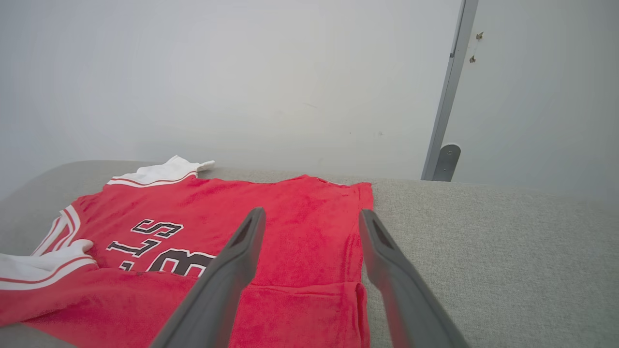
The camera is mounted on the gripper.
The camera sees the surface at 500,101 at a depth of 18.8 inches.
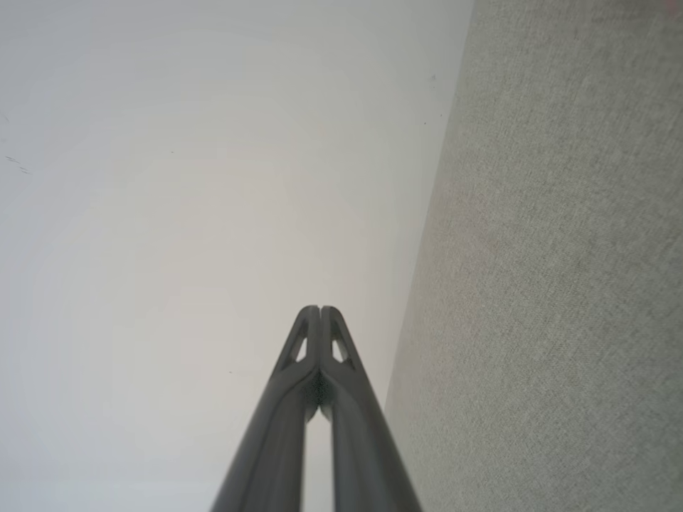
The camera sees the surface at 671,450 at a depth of 4.9 inches.
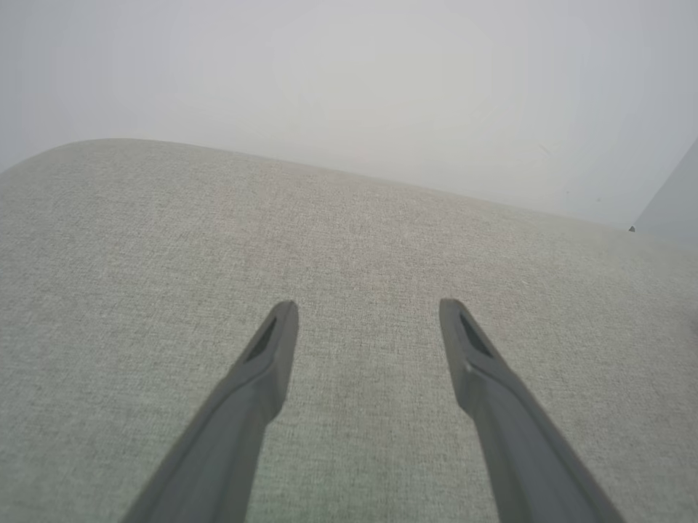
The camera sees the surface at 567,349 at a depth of 8.6 inches.
